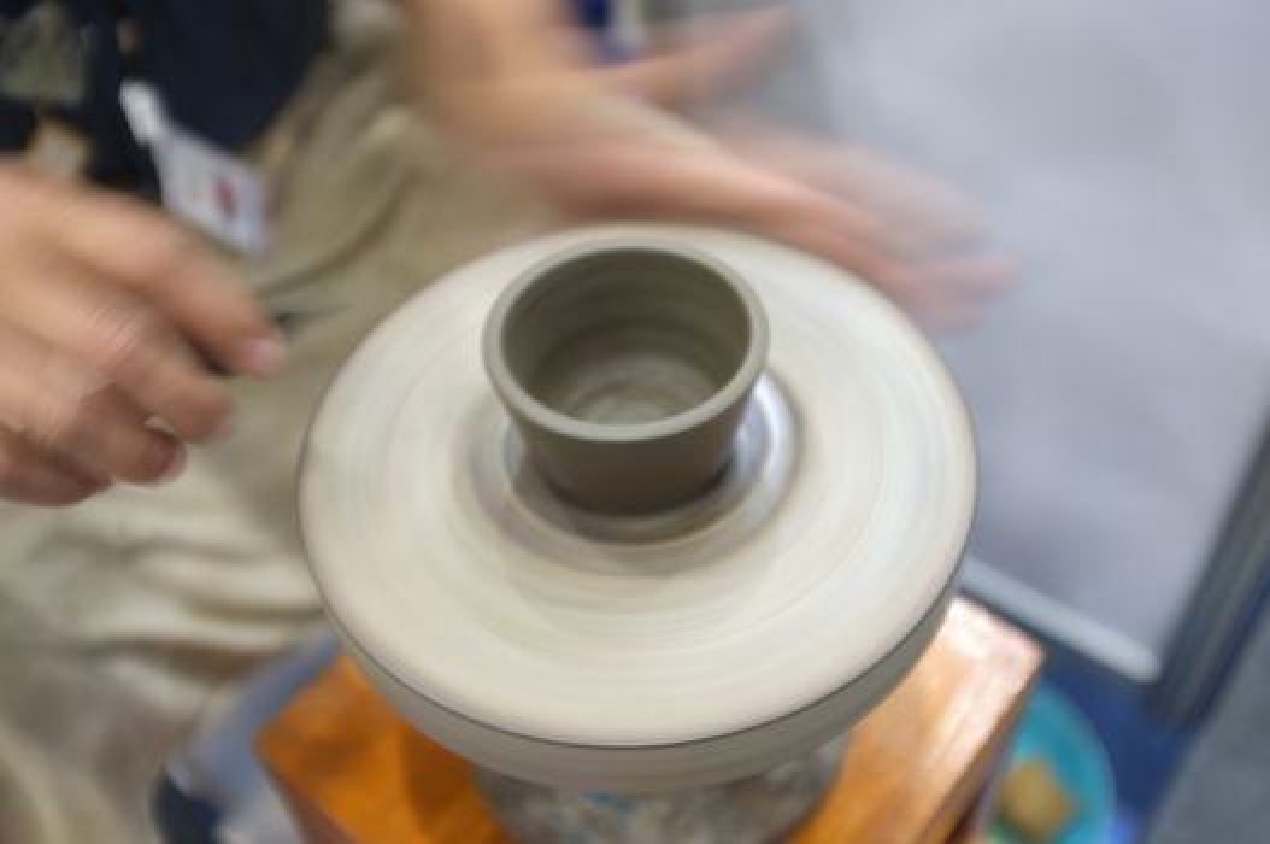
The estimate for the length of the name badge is 0.103 meters.
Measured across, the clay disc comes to 0.207 meters.
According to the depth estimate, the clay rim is 0.582 meters from the camera.
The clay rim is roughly 0.085 meters across.
